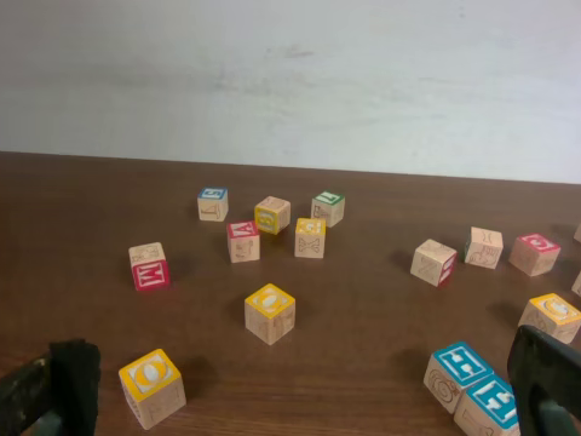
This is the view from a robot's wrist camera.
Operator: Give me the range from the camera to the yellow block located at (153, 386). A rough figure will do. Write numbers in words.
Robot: twenty-five centimetres
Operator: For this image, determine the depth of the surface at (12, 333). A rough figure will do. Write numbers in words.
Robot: thirty-three centimetres
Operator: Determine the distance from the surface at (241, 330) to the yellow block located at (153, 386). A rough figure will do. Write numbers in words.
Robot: ten centimetres
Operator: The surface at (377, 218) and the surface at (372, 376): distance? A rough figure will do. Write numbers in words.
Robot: twenty-five centimetres
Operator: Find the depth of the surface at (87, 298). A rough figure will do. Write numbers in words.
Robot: thirty-seven centimetres
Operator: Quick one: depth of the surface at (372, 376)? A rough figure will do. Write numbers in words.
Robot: thirty centimetres
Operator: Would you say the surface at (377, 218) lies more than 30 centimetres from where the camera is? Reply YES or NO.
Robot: YES
